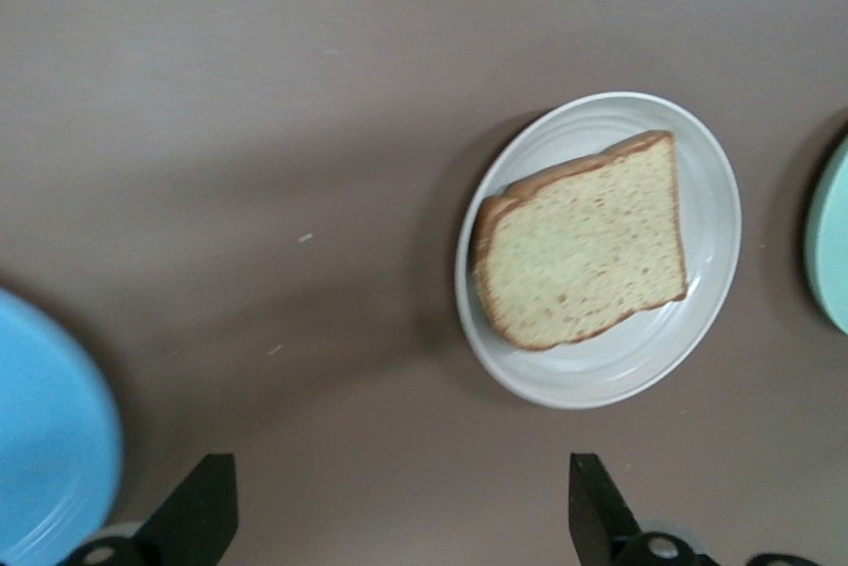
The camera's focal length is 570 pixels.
> How far off is the plate at [611, 383] from whoever took this picture, in inches? Digits only.
15.1
> Say whether the arm needs to shift left or right to align with the plate at [611, 383].
right
